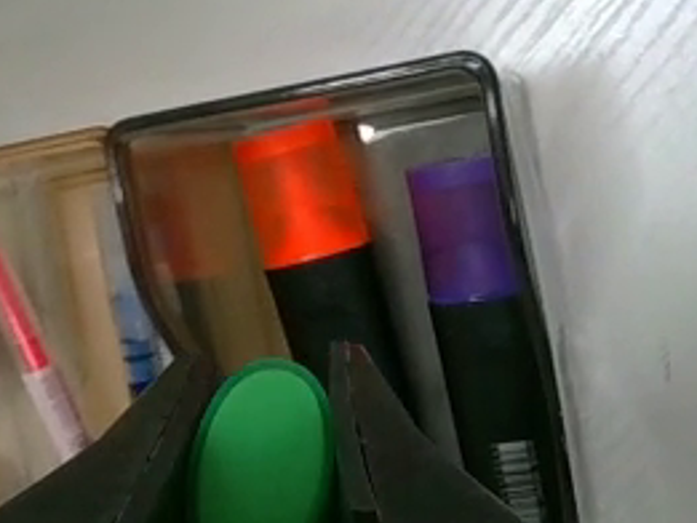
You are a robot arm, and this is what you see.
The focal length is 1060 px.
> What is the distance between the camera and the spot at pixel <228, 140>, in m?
0.25 m
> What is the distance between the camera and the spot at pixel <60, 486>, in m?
0.09 m
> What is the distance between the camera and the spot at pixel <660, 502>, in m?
0.25 m
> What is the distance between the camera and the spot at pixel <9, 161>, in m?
0.23 m
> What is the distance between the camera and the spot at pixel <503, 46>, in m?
0.25 m
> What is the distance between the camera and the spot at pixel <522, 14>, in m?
0.25 m
